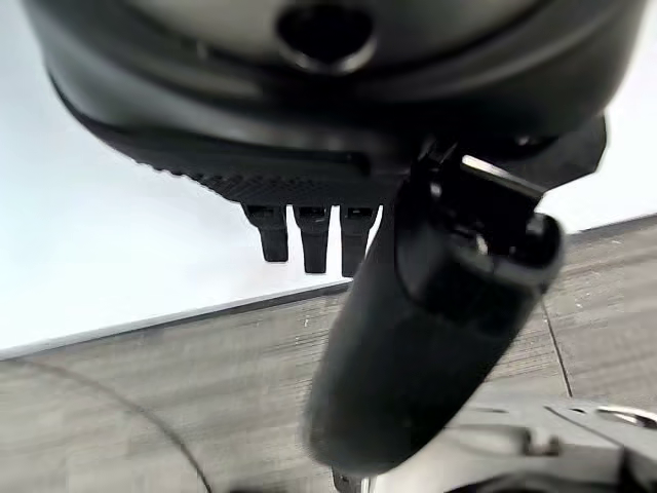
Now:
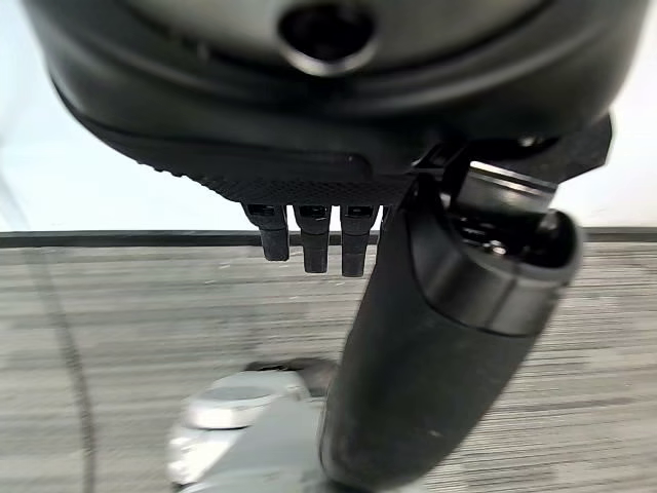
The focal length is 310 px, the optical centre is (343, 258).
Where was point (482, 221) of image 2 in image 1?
on the gripper
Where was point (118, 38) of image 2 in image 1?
on the gripper
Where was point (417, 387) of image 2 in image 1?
on the gripper
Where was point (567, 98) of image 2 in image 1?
on the gripper
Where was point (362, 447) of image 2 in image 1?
on the gripper
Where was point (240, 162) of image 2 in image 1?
on the gripper
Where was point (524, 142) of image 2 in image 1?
on the gripper
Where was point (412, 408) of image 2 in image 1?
on the gripper
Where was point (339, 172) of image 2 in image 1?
on the gripper
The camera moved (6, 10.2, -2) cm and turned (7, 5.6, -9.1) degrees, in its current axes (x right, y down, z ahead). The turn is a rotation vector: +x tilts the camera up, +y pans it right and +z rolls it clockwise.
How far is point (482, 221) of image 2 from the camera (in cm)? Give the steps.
Match in image 1: it moves with the camera, so can't triangulate
Depth ≈ 6.0 cm
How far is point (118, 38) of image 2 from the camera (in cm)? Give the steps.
Match in image 1: it moves with the camera, so can't triangulate
Depth ≈ 4.2 cm
